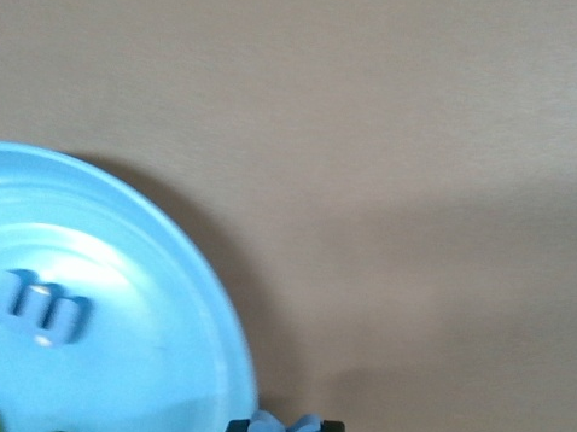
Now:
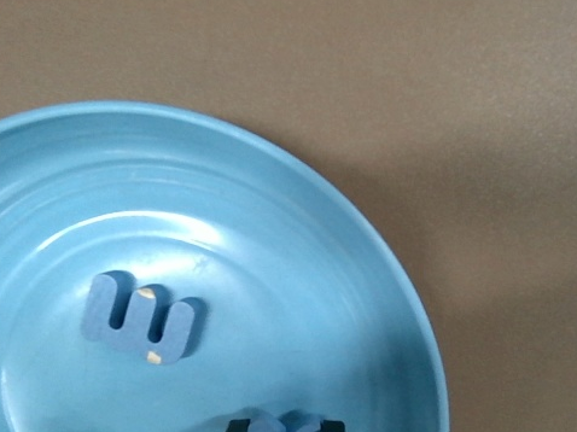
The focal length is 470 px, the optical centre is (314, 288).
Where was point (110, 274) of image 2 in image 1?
[15, 272]
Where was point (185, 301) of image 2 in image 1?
[72, 299]
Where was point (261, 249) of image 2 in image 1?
[136, 264]
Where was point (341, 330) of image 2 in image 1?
[193, 334]
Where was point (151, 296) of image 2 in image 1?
[46, 292]
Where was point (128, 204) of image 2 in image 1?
[35, 218]
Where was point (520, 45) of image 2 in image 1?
[350, 127]
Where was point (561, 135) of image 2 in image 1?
[379, 200]
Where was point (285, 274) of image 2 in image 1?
[154, 286]
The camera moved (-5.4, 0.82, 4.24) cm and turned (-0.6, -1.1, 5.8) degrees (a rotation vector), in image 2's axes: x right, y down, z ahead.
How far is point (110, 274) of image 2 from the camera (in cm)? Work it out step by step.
Match in image 1: (15, 272)
Lens distortion: small
Corrected for the turn = (15, 272) rotated by (0.6, 1.1, -5.8) degrees = (27, 297)
Parallax in x = 27 - 110 = -83 px
Pixels from centre = 27 - 314 = -287 px
Depth = (focal length * move right - pixels from centre * move ahead) / parallax = (470 * (-5.4) - (-287) * 4.24) / (-83) = (-2538 - (-1216.88)) / (-83) = -1321.12 / (-83) = 15.9 cm
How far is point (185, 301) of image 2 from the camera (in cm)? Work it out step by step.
Match in image 1: (72, 299)
Lens distortion: small
Corrected for the turn = (72, 299) rotated by (0.6, 1.1, -5.8) degrees = (85, 318)
Parallax in x = 85 - 185 = -100 px
Pixels from centre = 85 - 314 = -229 px
Depth = (focal length * move right - pixels from centre * move ahead) / parallax = (470 * (-5.4) - (-229) * 4.24) / (-100) = (-2538 - (-970.96)) / (-100) = -1567.04 / (-100) = 15.7 cm
